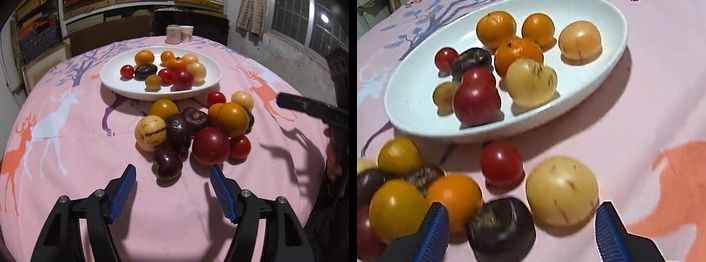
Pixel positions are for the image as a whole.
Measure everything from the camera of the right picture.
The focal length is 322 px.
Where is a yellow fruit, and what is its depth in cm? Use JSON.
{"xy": [563, 192], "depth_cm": 17.0}
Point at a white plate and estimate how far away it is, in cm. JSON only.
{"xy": [605, 18], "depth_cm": 31.7}
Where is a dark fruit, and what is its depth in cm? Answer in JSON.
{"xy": [500, 231], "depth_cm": 17.0}
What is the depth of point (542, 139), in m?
0.24
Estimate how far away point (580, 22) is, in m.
0.29
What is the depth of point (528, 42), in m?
0.28
